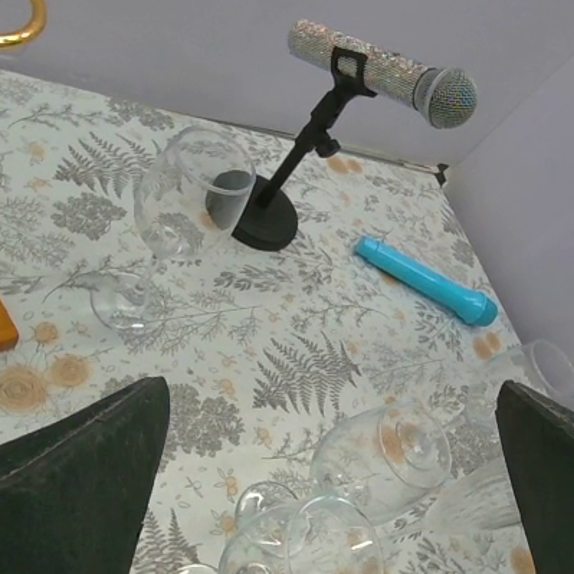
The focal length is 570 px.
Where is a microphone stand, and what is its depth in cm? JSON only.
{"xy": [268, 226], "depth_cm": 67.7}
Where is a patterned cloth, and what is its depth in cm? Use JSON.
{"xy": [287, 341], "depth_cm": 62.2}
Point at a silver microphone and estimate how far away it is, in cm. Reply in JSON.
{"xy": [440, 92], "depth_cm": 47.4}
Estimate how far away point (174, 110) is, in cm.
73.6
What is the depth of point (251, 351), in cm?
58.6
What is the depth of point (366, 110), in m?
0.877
